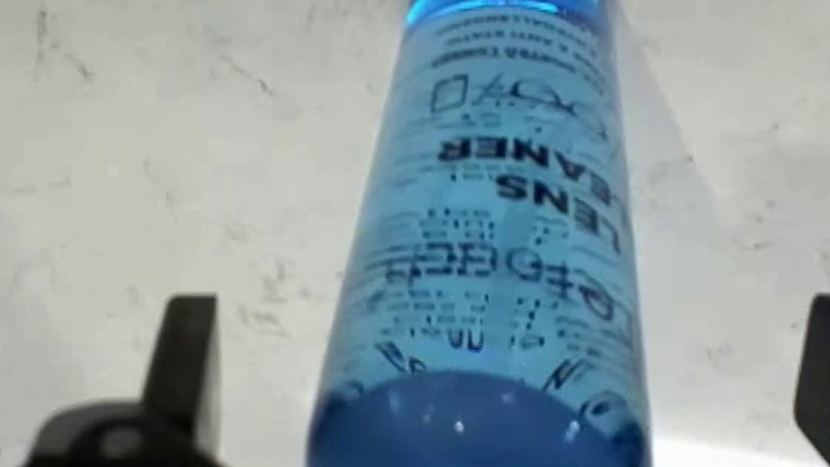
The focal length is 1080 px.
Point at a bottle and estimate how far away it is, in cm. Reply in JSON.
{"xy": [481, 405], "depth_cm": 12.9}
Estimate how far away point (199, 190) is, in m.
0.30
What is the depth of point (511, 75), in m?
0.19
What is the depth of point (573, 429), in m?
0.13
